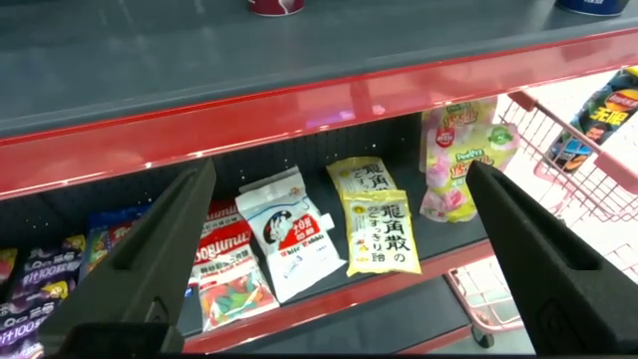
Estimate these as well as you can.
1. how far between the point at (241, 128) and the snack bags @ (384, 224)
44.6 cm.
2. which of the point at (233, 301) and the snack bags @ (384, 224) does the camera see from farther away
The snack bags @ (384, 224).
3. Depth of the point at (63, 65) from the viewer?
28.8 cm.
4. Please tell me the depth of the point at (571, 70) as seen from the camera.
32.0 cm.
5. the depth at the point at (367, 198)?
68.6 cm.
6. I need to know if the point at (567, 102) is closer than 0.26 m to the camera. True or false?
False.
